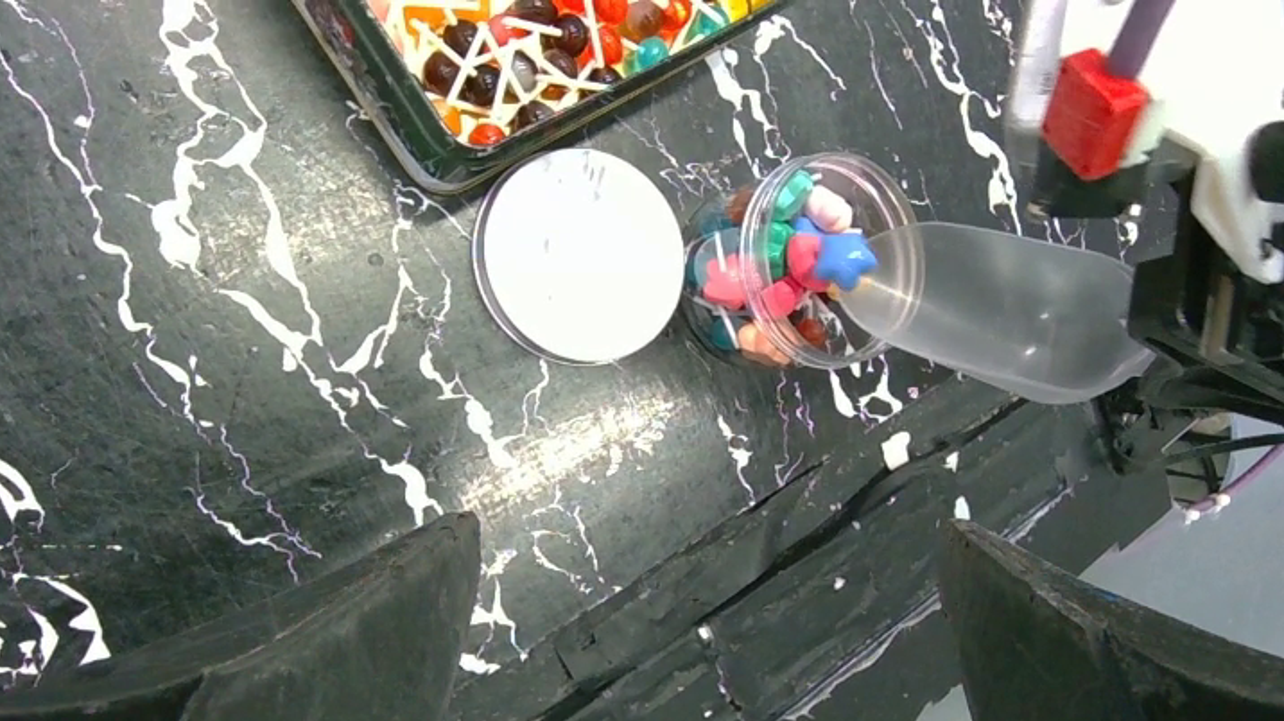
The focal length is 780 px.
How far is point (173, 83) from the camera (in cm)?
24.0
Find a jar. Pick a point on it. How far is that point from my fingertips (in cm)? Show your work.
Where the fingertips would meet: at (705, 530), depth ≈ 14.9 cm
Jar: at (761, 309), depth ≈ 30.3 cm
Forward = object depth - fingertip depth = 30.3 - 14.9 = 15.4 cm
Right of the fingertips ≈ 1.9 cm
Down from the fingertips ≈ -6.8 cm
Distance = sqrt(forward^2 + right^2 + down^2) = sqrt(15.4^2 + 1.9^2 + (-6.8)^2) = 16.9 cm
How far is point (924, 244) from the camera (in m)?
0.31
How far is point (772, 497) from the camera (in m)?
0.37
